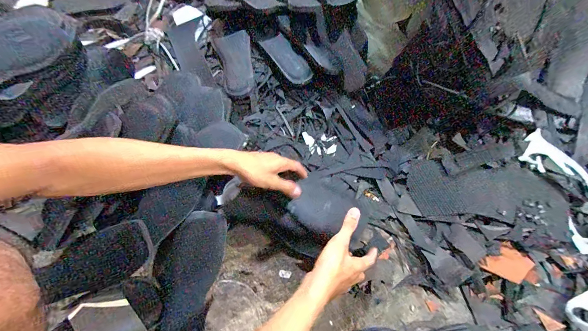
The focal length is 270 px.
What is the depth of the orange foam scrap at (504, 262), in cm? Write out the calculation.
Opposite edges: (485, 256), (521, 283)
Physical size ≈ 8.1 cm
Apparent size = √((521 − 485)² + (283 − 256)²) = 45 px
Depth = focal length × physical size / apparent size = 270 × 8.1 / 45 = 48.6 cm
